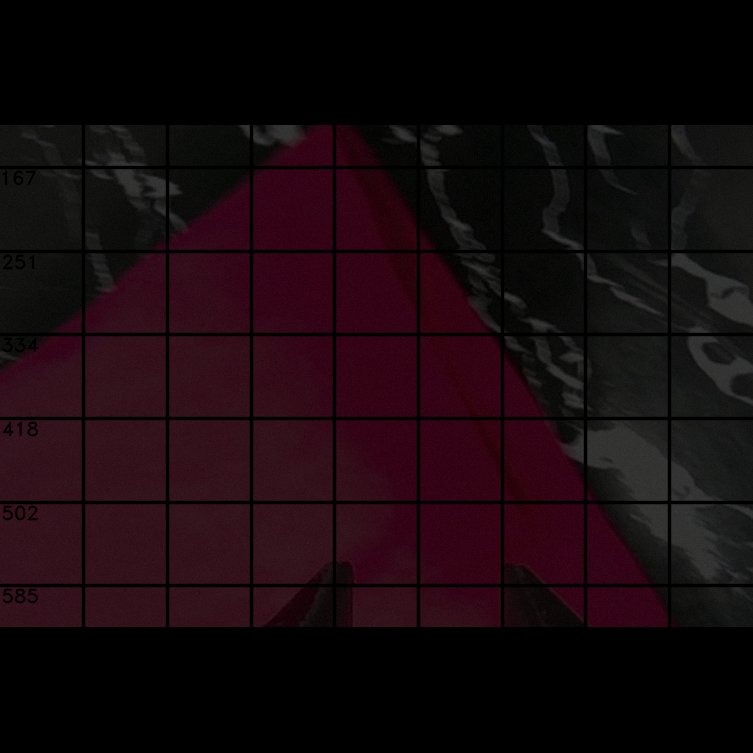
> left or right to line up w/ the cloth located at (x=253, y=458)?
left
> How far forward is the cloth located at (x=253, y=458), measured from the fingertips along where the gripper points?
around 106 millimeters
